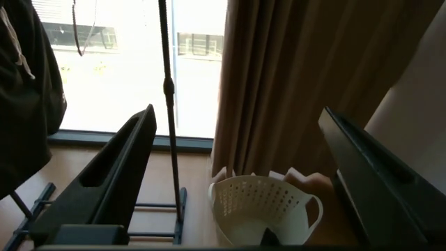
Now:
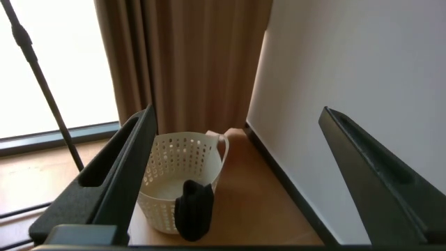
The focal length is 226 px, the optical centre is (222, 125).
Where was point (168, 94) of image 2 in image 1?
[267, 132]
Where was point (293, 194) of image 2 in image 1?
out of view
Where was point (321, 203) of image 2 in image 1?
out of view
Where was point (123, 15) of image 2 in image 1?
[253, 60]
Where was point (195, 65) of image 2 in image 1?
[302, 112]
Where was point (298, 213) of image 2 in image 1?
out of view
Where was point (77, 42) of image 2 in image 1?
[198, 65]
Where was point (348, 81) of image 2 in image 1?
out of view
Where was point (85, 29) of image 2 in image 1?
[209, 56]
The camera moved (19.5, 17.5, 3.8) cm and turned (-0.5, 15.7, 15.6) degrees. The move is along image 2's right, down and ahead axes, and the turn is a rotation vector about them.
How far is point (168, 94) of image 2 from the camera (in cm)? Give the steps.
Same point in image 1: (267, 132)
Lens distortion: small
Without the rotation = (267, 132) rotated by (0.5, -15.7, -15.6) degrees = (205, 126)
Shift in x = 205 - 168 = 37 px
Pixels from centre = 205 - 222 = -17 px
Depth = (focal length × move right - pixels from centre × move ahead) / shift = (226 × 19.5 - (-17) × 3.8) / 37 = (4407 - (-64.6)) / 37 = 4471.6 / 37 = 120.9 cm
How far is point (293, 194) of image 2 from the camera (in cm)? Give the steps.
Same point in image 1: out of view, so can't triangulate
Depth ≈ 116.7 cm
